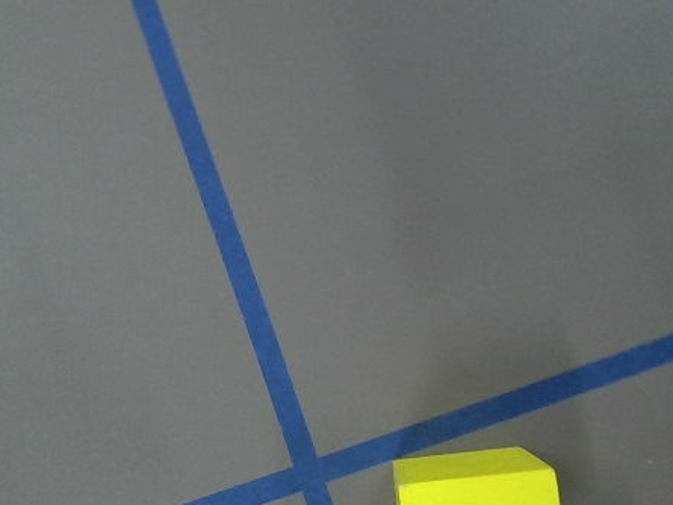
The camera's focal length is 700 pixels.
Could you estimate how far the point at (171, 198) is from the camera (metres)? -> 0.285
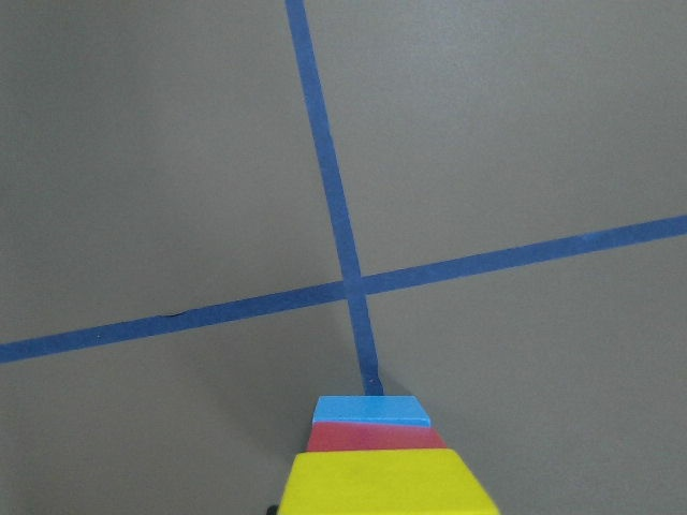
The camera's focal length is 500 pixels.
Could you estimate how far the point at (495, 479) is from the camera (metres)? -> 0.254
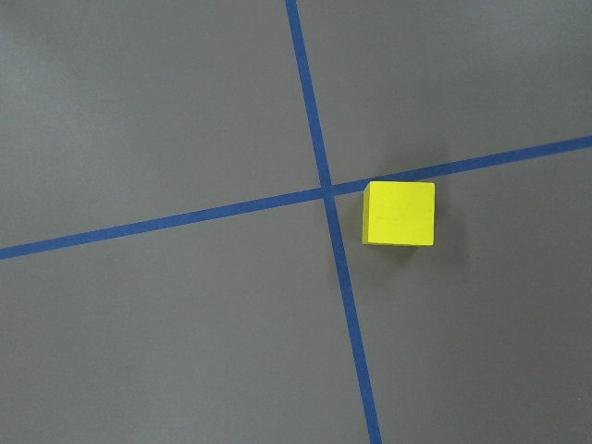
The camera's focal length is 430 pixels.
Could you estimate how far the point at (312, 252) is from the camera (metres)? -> 0.386
